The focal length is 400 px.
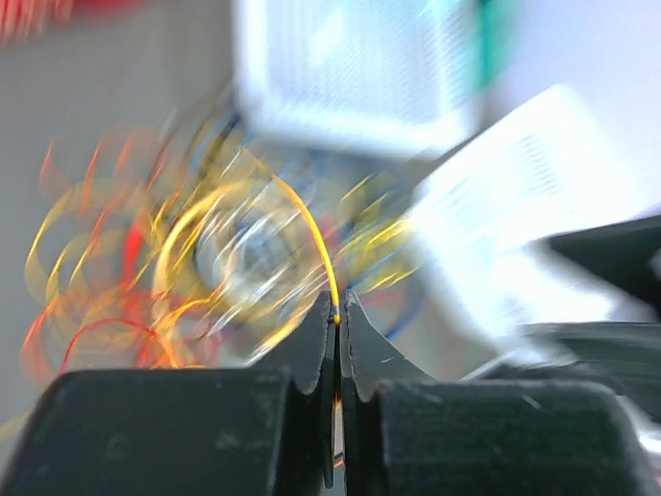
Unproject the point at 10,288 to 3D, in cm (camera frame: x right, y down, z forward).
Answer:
(-28.0, 3.5, 34.4)

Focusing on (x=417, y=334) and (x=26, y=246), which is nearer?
(x=26, y=246)

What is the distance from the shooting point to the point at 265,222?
1.521ft

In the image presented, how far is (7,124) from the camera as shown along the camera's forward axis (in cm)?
36.8

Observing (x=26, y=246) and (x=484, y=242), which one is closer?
(x=26, y=246)

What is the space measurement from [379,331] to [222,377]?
507 millimetres

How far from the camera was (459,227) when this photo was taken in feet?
2.076

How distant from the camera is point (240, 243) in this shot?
443mm

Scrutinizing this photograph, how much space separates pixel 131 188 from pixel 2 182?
104 millimetres

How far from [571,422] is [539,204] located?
0.756m

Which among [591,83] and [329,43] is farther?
[591,83]

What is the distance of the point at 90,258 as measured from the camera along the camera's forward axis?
1.242 ft

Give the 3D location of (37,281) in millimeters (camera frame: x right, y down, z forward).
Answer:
(-265, 29, 355)

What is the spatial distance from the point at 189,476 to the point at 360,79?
59.6cm

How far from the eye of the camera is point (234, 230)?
44.2cm

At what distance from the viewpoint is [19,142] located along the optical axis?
37.0cm

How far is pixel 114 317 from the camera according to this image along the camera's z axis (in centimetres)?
37.8
